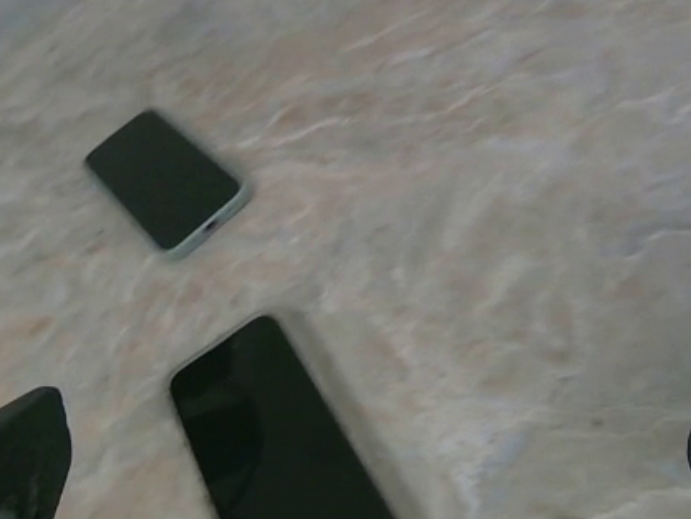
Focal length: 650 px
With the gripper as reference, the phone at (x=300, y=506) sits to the left.
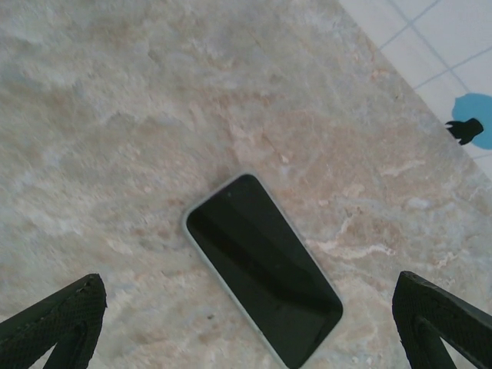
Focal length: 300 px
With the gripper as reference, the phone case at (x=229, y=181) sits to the left.
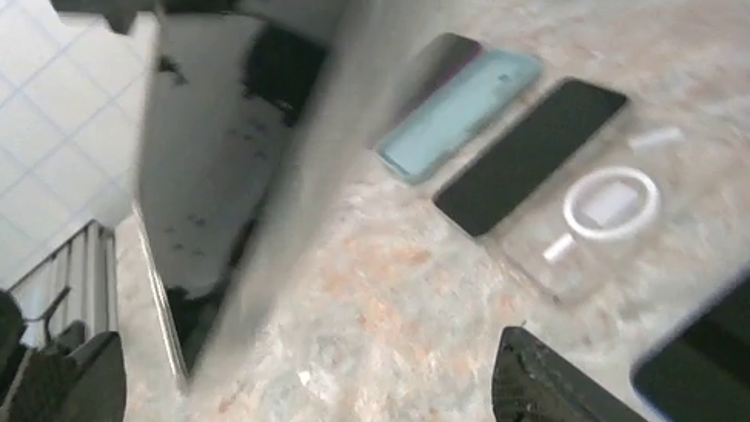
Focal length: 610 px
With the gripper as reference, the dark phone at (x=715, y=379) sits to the right.
